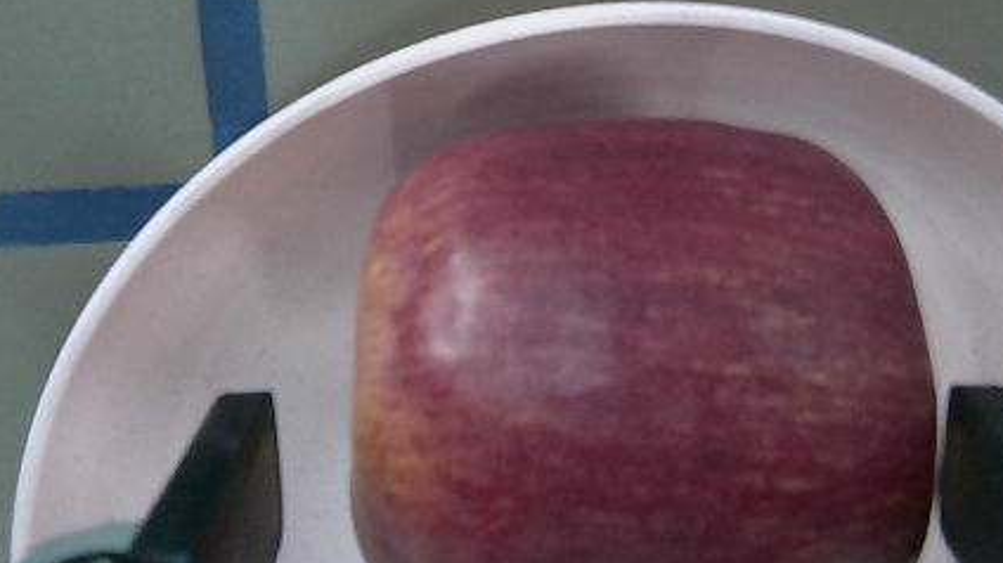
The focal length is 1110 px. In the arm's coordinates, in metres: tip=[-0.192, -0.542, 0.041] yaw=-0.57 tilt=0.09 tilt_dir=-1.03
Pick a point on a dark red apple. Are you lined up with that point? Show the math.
Dark red apple: pixel (642, 469)
Going straight down, the gripper lands at: (607, 420)
Gap right in the image ≈ -0.001 m
Gap up in the image ≈ 0.016 m, ignoring height (the point only appears below the landing spot because of the viewpoint)
Image right, in the arm's axes = (cos(yaw), sin(yaw)) = (cos(-0.57), sin(-0.57)) = (0.842, -0.540)
Image up, in the arm's axes = (-sin(yaw), cos(yaw)) = (0.540, 0.842)
Move = gap right × image right + gap up × image up = -0.001 × (0.842, -0.540) + 0.016 × (0.540, 0.842) = (0.008, 0.014) m
Goal = tip + move = (-0.192, -0.542) + (0.008, 0.014) = (-0.184, -0.528) m
Distance to move = √(0.008² + 0.014²) = 0.016 m
Lined up (within 0.02 m)? 0.016 < 0.02, so yes
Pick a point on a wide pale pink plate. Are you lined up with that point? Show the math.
Wide pale pink plate: pixel (233, 296)
Going straight down, the gripper lands at: (607, 420)
Gap right in the image ≈ -0.057 m
Gap up in the image ≈ 0.011 m
Image right, in the arm's axes = (cos(yaw), sin(yaw)) = (cos(-0.57), sin(-0.57)) = (0.842, -0.540)
Image up, in the arm's axes = (-sin(yaw), cos(yaw)) = (0.540, 0.842)
Move = gap right × image right + gap up × image up = -0.057 × (0.842, -0.540) + 0.011 × (0.540, 0.842) = (-0.042, 0.040) m
Goal = tip + move = (-0.192, -0.542) + (-0.042, 0.040) = (-0.234, -0.502) m
Distance to move = √((-0.042)² + 0.040²) = 0.058 m
Lined up (within 0.02 m)? 0.058 ≥ 0.02, so no
